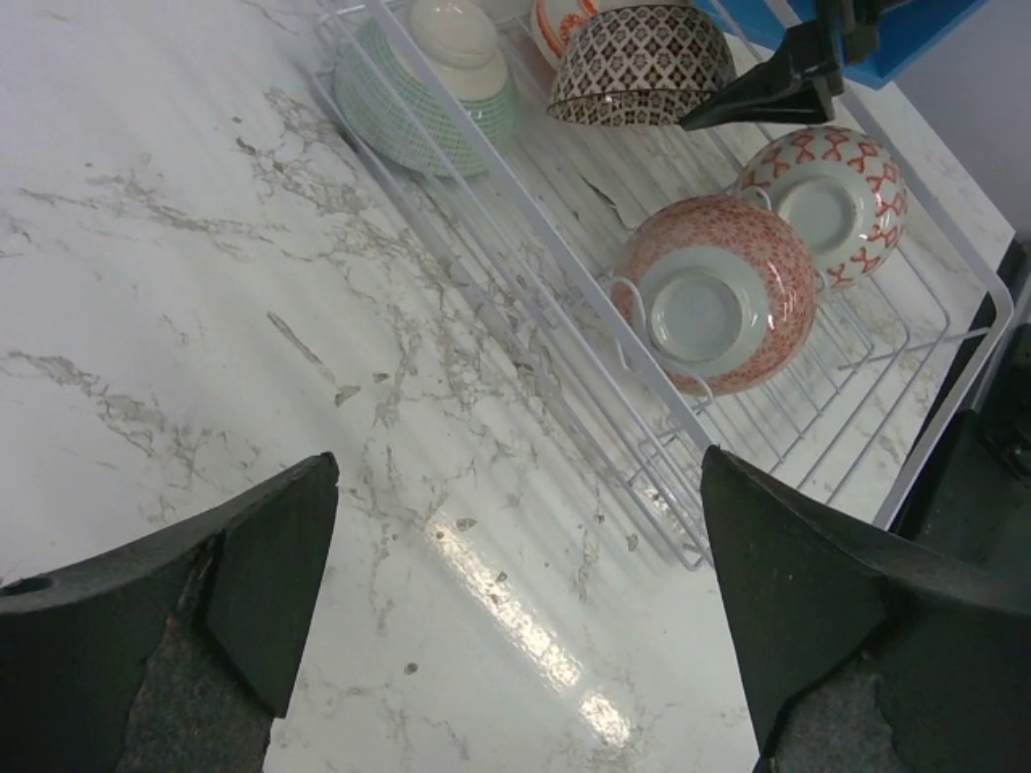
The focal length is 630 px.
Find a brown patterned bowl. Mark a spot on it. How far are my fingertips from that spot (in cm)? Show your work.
Where the fingertips would meet: at (517, 467), depth ≈ 14.9 cm
Brown patterned bowl: at (641, 63), depth ≈ 32.7 cm
Ahead = object depth - fingertip depth = 32.7 - 14.9 = 17.8 cm
Right of the fingertips ≈ 6.3 cm
Down from the fingertips ≈ -18.8 cm
Straight-line distance = sqrt(ahead^2 + right^2 + down^2) = sqrt(17.8^2 + 6.3^2 + (-18.8)^2) = 26.6 cm
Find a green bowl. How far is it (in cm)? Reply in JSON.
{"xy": [371, 108], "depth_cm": 34.3}
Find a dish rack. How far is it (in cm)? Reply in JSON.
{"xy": [825, 435], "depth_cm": 47.5}
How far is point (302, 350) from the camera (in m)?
0.325
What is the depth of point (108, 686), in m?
0.068
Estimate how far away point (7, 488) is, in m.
0.254
